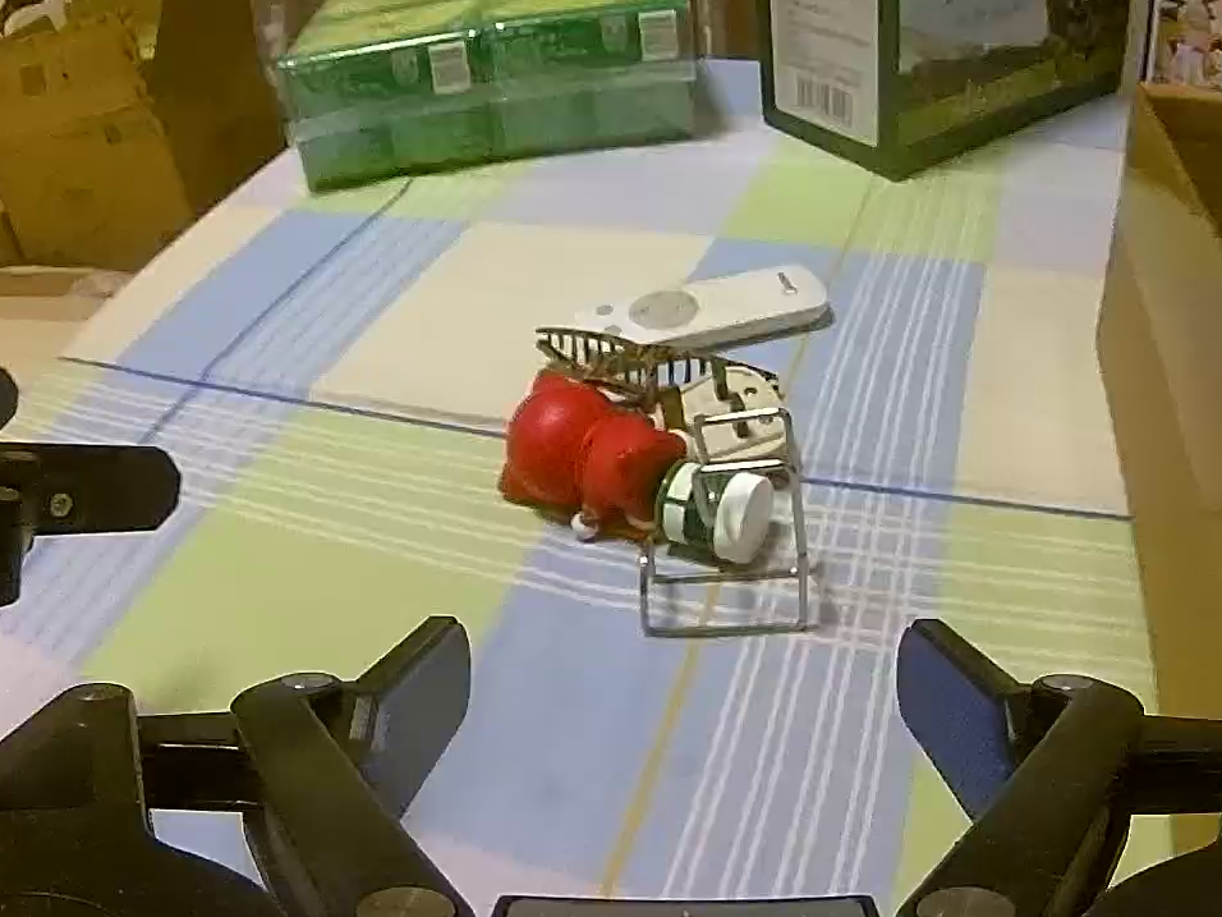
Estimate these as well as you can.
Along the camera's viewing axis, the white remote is seventeen inches out.
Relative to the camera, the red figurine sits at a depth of thirteen inches.
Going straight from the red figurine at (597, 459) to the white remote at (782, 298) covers six inches.
